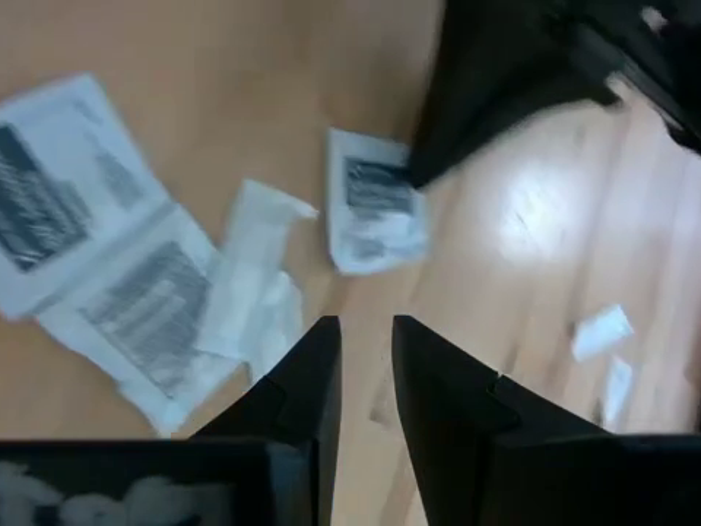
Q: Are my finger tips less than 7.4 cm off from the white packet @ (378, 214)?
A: No.
